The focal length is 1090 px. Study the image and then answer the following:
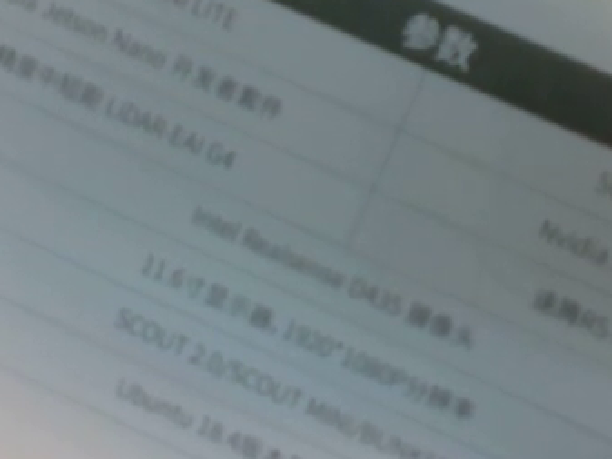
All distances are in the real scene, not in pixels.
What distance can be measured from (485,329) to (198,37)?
5.1 cm

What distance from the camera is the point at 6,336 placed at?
0.14m

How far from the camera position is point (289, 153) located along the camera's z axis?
135 millimetres

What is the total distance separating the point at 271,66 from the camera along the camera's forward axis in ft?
0.45

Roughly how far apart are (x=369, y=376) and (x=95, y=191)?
4.1cm

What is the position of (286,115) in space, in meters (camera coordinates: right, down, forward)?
(-0.002, -0.014, 0.136)

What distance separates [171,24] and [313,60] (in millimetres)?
19

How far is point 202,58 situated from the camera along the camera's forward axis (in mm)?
137

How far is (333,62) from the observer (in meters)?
0.14

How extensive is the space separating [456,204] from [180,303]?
0.119ft

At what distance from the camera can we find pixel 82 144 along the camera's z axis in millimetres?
137

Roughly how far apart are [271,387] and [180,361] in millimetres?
12

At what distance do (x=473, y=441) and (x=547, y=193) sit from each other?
0.103 feet

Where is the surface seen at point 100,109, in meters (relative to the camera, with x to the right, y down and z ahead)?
(-0.026, -0.015, 0.138)

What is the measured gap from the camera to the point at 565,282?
0.13 meters

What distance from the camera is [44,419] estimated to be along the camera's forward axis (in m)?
0.14

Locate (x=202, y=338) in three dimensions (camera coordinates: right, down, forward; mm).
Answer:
(-13, 13, 135)

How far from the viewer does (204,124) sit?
137 millimetres
